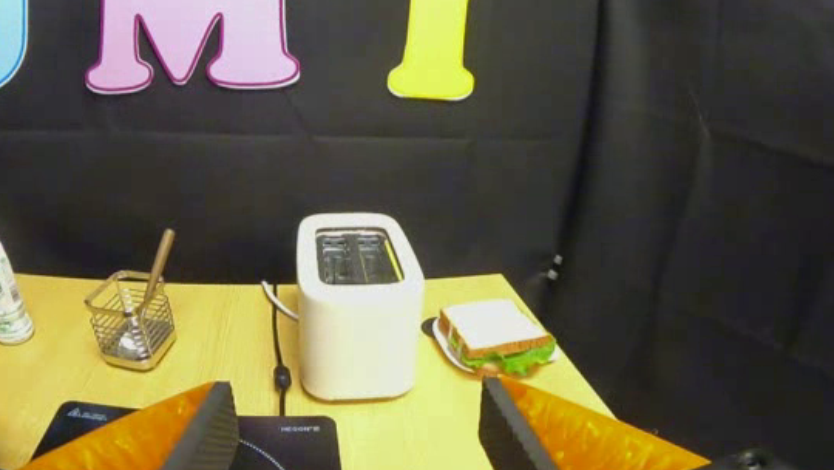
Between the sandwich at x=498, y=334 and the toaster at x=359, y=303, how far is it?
It's about 19.9 centimetres.
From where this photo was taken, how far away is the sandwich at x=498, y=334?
53.4 centimetres or so.
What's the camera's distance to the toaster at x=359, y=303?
Roughly 45.0 centimetres.
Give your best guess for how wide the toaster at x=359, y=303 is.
About 12.0 centimetres.
